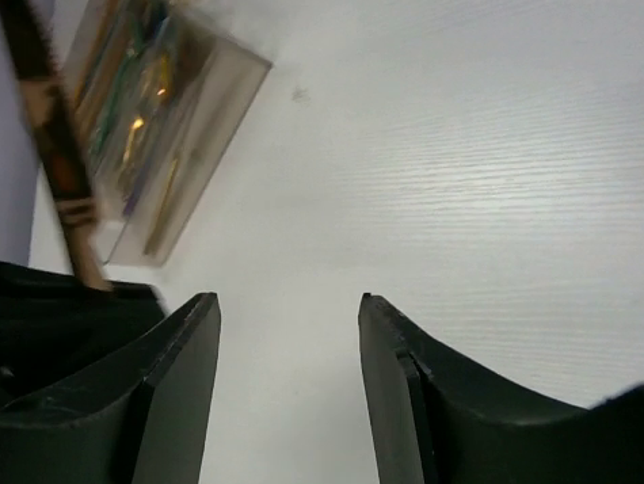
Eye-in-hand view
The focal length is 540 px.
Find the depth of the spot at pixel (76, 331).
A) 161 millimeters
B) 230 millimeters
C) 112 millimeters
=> B
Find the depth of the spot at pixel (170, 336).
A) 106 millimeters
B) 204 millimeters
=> A
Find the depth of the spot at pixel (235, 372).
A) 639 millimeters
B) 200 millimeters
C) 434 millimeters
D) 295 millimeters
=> C
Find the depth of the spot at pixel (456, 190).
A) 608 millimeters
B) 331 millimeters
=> B
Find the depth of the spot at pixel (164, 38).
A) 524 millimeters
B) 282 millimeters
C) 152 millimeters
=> A
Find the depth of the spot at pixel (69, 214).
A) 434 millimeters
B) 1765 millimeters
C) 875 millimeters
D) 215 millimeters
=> D
